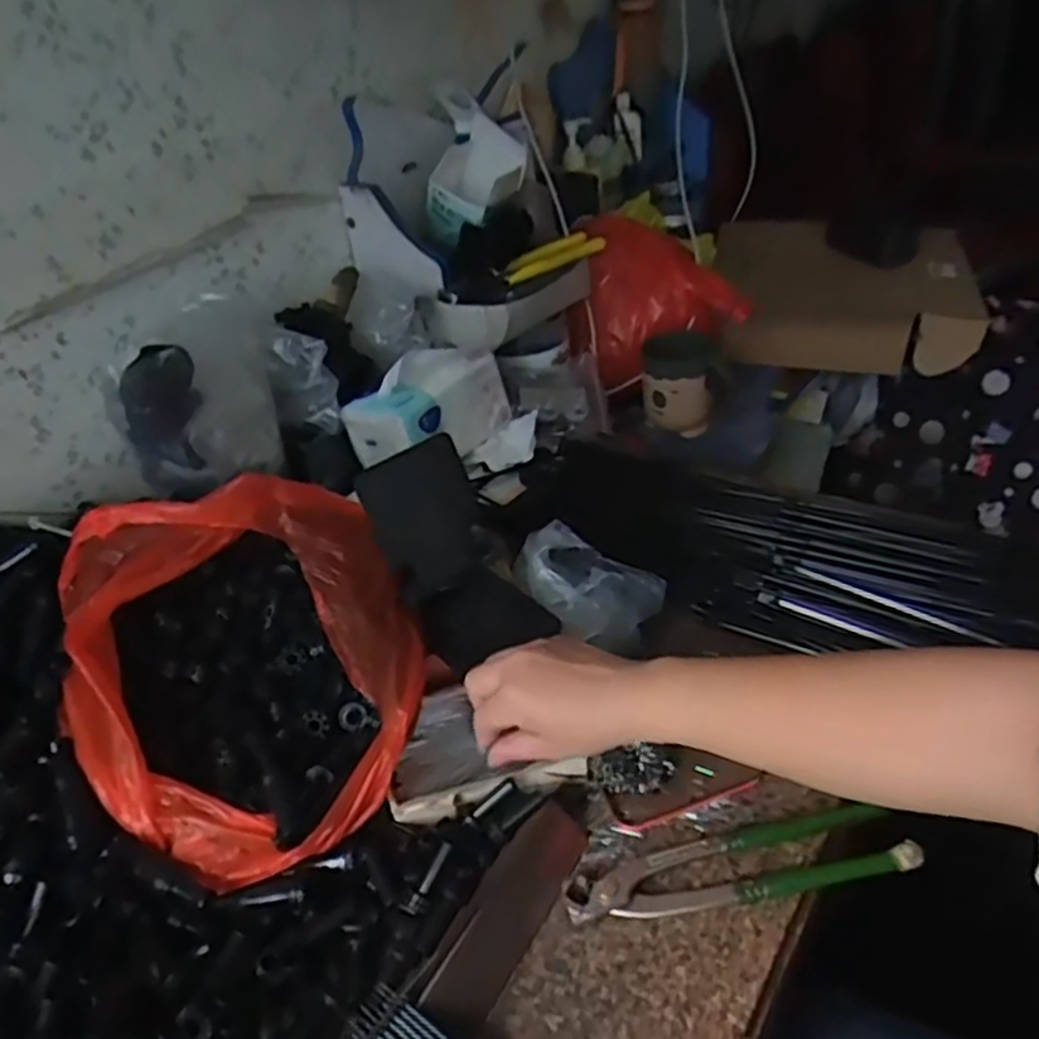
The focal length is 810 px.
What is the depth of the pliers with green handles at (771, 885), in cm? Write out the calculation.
Opposite edges: (568, 916), (919, 845)
True span across the view ≈ 20.4 cm
Span in pixels = √((919 − 568)² + (916 − 845)²) = 358 px
Depth = focal length × true span / span in pixels = 810 × 20.4 / 358 = 46.2 cm
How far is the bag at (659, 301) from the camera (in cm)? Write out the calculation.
Opposite edges: (573, 353), (714, 271)
True span across the view ≈ 19.7 cm
Span in pixels = √((714 − 573)² + (353 − 271)²) = 163 px
Depth = focal length × true span / span in pixels = 810 × 19.7 / 163 = 97.9 cm
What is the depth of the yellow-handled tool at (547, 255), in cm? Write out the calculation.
Opposite edges: (502, 277), (603, 237)
True span across the view ≈ 12.0 cm
Span in pixels = √((603 − 502)² + (277 − 237)²) = 109 px
Depth = focal length × true span / span in pixels = 810 × 12.0 / 109 = 89.2 cm
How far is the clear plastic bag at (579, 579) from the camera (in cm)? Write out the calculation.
Opposite edges: (527, 537), (659, 612)
True span across the view ≈ 11.6 cm
Span in pixels = √((659 − 527)² + (612 − 537)²) = 152 px
Depth = focal length × true span / span in pixels = 810 × 11.6 / 152 = 61.8 cm
